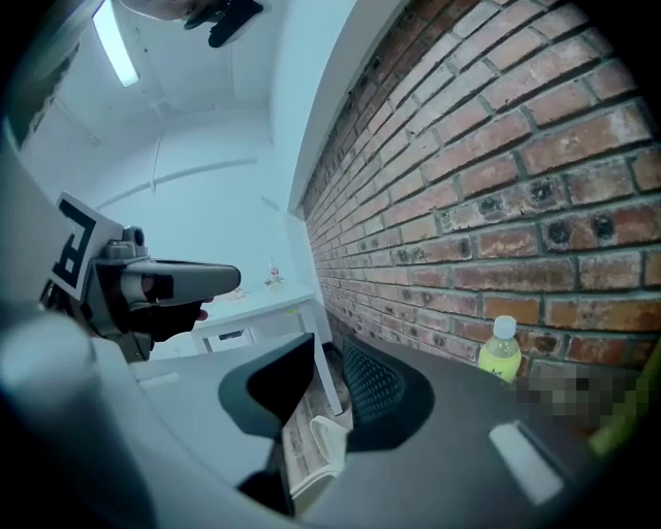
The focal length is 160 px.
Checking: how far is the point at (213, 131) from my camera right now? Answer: approximately 123.8 centimetres
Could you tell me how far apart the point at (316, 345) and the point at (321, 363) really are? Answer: approximately 10.2 centimetres
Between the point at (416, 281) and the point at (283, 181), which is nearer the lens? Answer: the point at (416, 281)
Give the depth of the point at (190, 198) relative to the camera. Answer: approximately 118.4 centimetres
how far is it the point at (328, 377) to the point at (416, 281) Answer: approximately 65.1 centimetres
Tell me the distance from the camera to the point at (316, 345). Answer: approximately 66.3 centimetres
